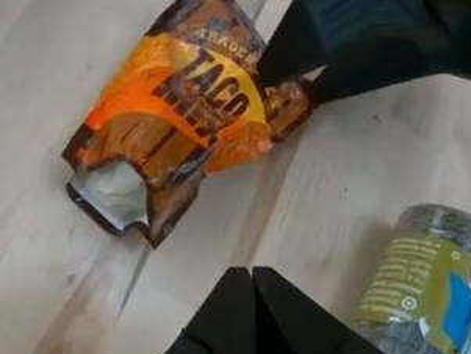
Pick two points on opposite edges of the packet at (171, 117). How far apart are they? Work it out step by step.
Real span ≈ 5.6 cm
Endpoints: (122, 66), (222, 170)
Apparent span = sqrt((222 - 122)^2 + (170 - 66)^2) = 144 px
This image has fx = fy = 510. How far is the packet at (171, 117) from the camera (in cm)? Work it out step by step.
Distance from the camera = focal length * real span / apparent span = 510 * 5.6 / 144 = 19.8 cm
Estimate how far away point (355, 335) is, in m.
0.074
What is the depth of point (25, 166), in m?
0.187
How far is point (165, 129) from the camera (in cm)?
18.4
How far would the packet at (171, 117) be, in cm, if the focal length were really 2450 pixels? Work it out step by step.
Distance from the camera = focal length * real span / apparent span = 2450 * 5.6 / 144 = 95.3 cm
